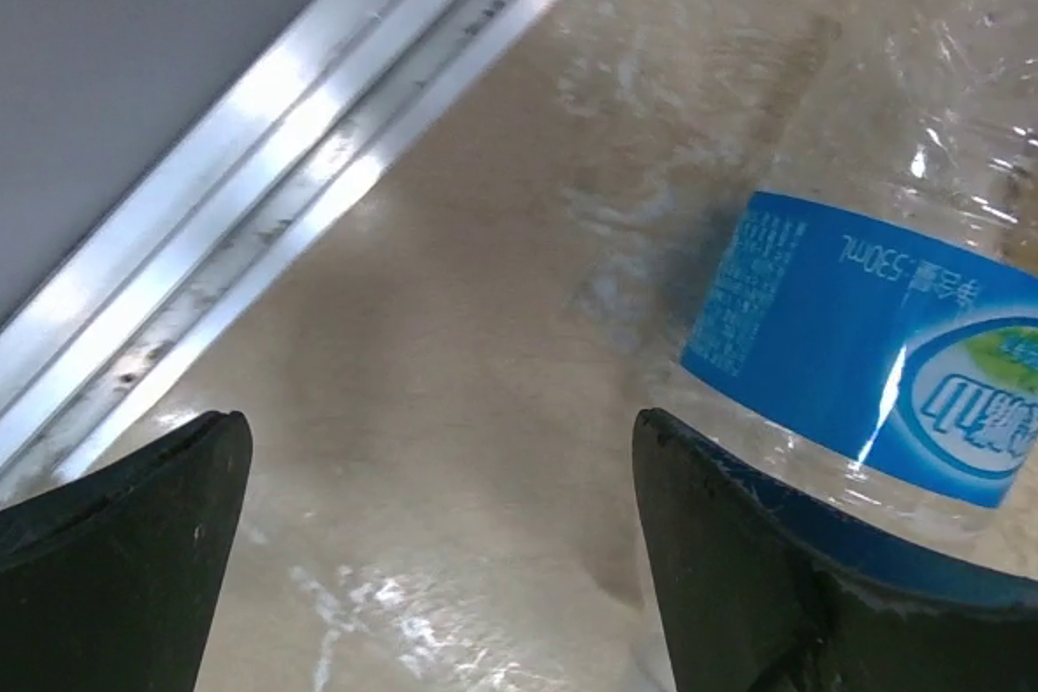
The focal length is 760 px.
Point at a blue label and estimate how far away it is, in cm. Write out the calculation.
Pixel: (891, 343)
Edges: (843, 454), (934, 239)
Apparent span = √((934 - 843)² + (454 - 239)²) = 233 px
True span ≈ 3.9 cm
Distance = focal length · true span / apparent span = 760 · 3.9 / 233 = 12.7 cm
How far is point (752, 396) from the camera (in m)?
0.140
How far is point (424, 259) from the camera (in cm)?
17.5
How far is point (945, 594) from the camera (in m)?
0.063
